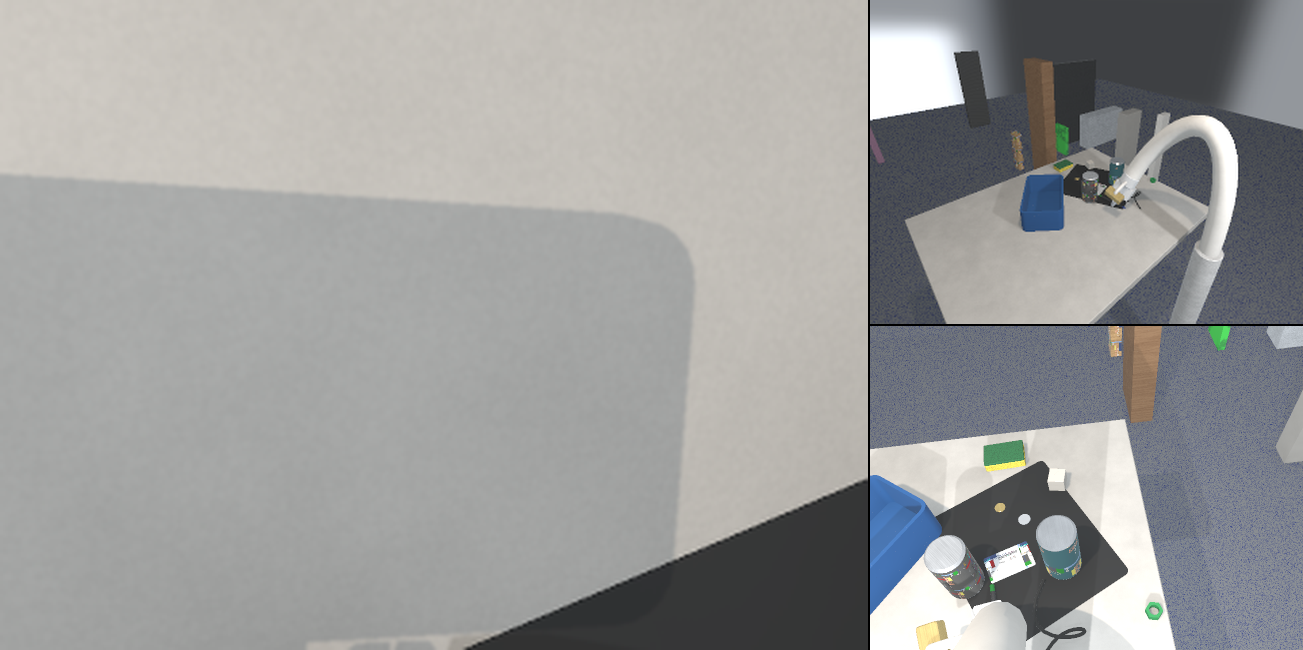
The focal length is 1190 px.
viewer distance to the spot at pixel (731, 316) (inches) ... 4.2
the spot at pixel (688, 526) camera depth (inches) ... 4.3
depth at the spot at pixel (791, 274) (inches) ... 4.3
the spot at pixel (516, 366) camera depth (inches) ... 4.0
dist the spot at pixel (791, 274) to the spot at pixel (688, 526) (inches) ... 1.0
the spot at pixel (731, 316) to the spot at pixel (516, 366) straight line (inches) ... 0.8
